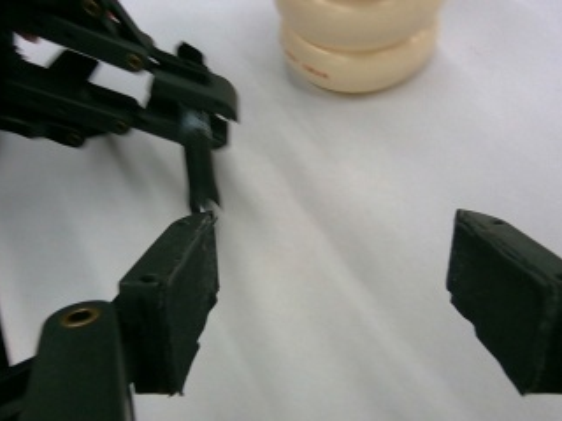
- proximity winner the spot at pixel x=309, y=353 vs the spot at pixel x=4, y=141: the spot at pixel x=309, y=353
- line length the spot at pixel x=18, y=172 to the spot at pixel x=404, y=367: 0.259 m
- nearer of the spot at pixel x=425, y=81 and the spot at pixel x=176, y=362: the spot at pixel x=176, y=362
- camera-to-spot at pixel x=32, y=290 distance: 0.211 m
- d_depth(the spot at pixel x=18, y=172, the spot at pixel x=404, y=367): 0.087 m
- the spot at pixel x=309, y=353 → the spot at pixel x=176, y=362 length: 0.116 m
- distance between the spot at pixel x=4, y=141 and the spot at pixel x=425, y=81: 0.287 m
